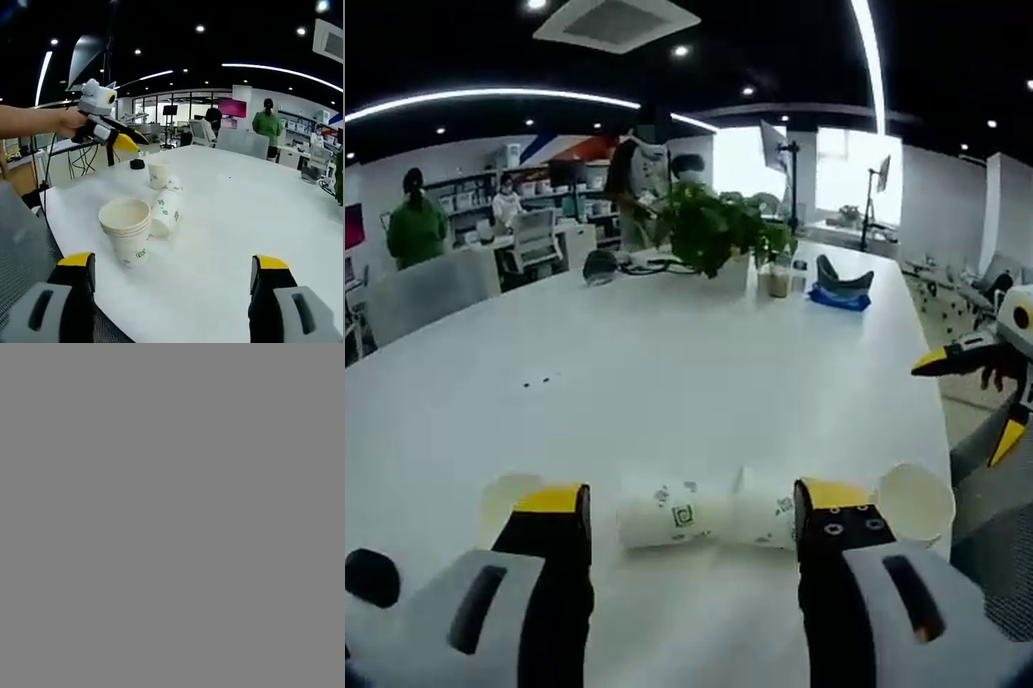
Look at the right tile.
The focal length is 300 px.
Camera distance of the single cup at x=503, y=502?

0.175 m

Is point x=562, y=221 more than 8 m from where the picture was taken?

No

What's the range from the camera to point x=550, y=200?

4.463 m

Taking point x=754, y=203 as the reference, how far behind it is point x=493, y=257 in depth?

1.482 m

